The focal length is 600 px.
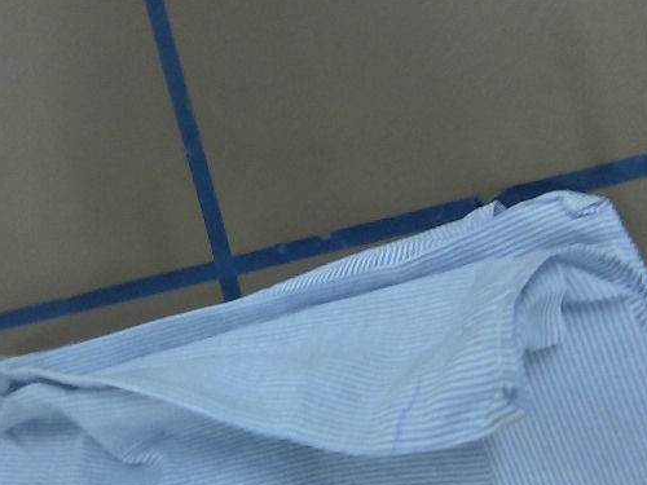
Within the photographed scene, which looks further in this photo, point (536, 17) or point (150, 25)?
point (150, 25)

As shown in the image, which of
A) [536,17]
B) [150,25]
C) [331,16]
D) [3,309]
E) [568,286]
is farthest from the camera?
[3,309]

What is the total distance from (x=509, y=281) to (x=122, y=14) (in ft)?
0.750

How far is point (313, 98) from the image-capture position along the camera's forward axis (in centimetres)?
28.2

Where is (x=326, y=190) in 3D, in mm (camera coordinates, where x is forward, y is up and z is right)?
(281, 24, 1)

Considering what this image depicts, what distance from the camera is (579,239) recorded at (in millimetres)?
237

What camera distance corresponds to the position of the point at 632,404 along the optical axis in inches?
9.02

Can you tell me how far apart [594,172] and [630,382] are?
0.282 feet

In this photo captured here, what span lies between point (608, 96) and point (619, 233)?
59mm

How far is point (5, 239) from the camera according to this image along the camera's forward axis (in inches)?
12.81

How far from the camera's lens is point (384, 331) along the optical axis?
0.817 ft

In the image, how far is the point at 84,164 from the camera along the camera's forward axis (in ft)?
1.024

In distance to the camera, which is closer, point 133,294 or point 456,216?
point 456,216

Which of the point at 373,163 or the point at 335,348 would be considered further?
the point at 373,163

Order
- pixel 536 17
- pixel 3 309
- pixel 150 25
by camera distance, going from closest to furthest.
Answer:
pixel 536 17 → pixel 150 25 → pixel 3 309

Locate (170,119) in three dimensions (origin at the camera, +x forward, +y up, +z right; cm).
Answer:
(29.9, 6.1, -7.7)

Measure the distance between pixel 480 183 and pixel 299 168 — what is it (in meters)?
0.083

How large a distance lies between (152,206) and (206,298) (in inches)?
2.15

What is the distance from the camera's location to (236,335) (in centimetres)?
27.4

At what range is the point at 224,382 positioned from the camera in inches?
10.32

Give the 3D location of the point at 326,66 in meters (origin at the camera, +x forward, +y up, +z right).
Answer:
(0.280, 0.081, 0.001)

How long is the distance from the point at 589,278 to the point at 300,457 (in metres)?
0.141

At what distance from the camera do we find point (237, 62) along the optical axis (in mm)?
290
